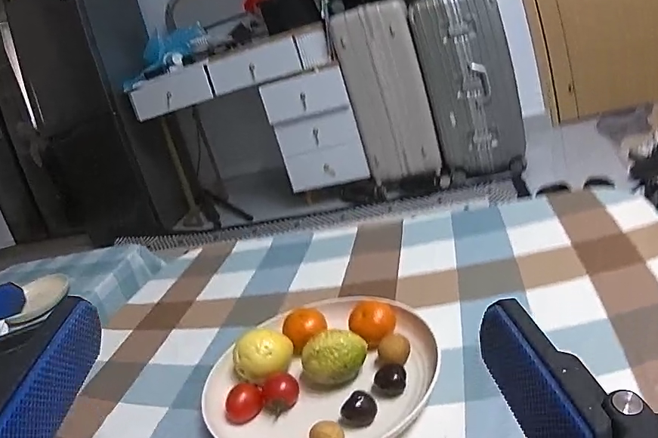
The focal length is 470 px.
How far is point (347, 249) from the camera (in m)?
0.594
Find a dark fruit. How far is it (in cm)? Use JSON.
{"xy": [359, 411], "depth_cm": 29.9}
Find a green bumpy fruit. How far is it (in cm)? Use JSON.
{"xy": [334, 357], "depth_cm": 33.8}
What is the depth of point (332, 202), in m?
2.016
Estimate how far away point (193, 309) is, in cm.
56.0
